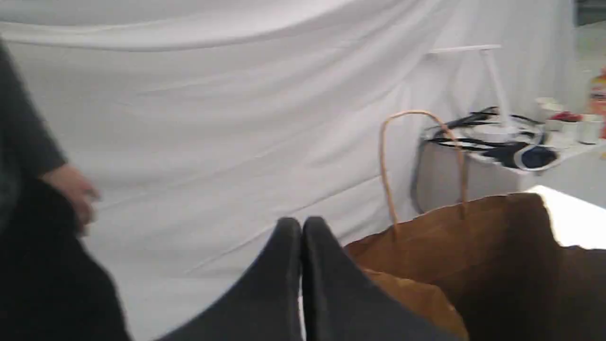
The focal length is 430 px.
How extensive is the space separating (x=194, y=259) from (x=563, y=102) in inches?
57.86

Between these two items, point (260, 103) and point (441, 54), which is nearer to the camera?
point (260, 103)

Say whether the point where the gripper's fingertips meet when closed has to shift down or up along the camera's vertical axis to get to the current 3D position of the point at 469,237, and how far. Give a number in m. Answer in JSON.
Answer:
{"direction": "down", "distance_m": 0.050}

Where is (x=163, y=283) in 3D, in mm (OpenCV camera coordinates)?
(-325, 333, 1035)

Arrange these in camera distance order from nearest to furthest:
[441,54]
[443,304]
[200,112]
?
[443,304]
[200,112]
[441,54]

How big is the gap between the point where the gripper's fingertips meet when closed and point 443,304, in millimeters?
195

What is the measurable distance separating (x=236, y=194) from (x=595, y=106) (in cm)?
125.1

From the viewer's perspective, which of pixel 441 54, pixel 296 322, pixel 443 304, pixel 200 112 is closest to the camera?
pixel 296 322

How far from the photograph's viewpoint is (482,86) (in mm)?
1678

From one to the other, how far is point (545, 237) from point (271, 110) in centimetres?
75.0

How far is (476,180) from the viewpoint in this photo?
1.44 m

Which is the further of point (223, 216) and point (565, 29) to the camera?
point (565, 29)

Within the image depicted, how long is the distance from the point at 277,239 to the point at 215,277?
1083 millimetres

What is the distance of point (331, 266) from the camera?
3.47 inches

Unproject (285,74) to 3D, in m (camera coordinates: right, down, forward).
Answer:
(-0.030, -0.170, 1.016)

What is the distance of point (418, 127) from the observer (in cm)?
153.9

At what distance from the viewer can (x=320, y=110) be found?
1.18m

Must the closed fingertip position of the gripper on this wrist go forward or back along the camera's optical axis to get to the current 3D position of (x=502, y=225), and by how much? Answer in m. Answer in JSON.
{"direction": "forward", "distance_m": 0.258}

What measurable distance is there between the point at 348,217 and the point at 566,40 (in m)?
1.12

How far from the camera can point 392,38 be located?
125.0cm

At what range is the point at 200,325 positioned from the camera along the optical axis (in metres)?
0.07

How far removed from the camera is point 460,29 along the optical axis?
1.51 m

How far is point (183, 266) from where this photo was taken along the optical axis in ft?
3.45

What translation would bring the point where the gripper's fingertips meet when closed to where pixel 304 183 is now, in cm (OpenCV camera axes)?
(1.6, 8.5, 115.9)

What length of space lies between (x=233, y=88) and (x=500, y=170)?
34.80 inches

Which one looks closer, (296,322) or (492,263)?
(296,322)

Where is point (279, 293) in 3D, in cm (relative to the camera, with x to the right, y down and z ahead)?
(-0.3, 2.6, 7.7)
